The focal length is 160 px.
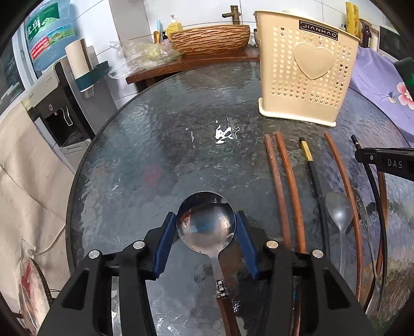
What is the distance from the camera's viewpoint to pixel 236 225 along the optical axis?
0.362 ft

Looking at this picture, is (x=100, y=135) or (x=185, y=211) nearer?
(x=185, y=211)

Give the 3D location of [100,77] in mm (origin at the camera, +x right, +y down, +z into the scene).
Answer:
(-454, -411, 471)

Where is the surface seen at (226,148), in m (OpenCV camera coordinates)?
(0.023, -0.029, 0.182)

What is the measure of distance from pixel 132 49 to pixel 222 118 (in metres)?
0.67

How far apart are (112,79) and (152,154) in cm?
74.8

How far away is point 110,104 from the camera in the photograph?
0.69 meters

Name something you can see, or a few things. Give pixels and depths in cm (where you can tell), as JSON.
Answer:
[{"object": "cream perforated utensil holder", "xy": [305, 69], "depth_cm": 13.6}, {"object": "clear plastic spoon", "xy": [339, 211]}, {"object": "steel soup spoon", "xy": [207, 227], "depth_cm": 11.4}, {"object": "round glass table", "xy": [155, 144]}]

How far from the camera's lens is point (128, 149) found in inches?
8.33

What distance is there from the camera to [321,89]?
5.87 inches

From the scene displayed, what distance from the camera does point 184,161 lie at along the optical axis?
17.9 cm

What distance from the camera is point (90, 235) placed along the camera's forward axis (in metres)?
0.13

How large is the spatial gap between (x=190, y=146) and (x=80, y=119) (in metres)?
0.64

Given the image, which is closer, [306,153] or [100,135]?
[306,153]

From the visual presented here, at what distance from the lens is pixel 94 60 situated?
0.48 metres

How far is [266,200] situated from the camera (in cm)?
13.6

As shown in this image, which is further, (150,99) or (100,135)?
(150,99)

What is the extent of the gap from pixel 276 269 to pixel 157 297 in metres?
0.10
